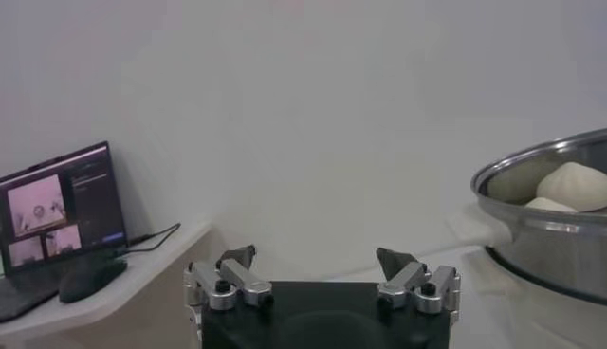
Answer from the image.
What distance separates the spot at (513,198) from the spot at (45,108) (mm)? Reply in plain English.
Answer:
Straight-line distance, the spot at (513,198) to the spot at (45,108): 971 millimetres.
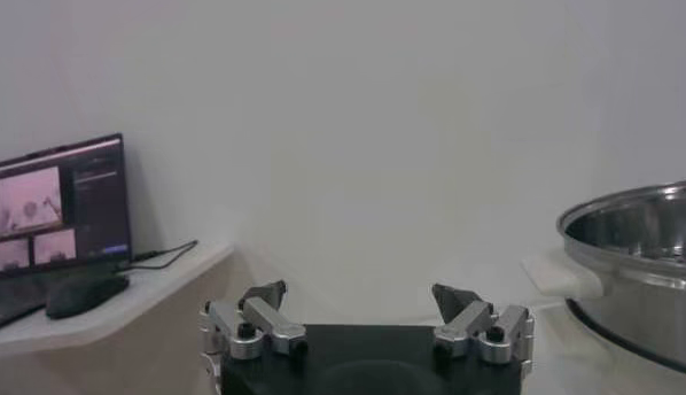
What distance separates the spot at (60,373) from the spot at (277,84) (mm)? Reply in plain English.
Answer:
Straight-line distance, the spot at (60,373) to the spot at (277,84): 780 millimetres.
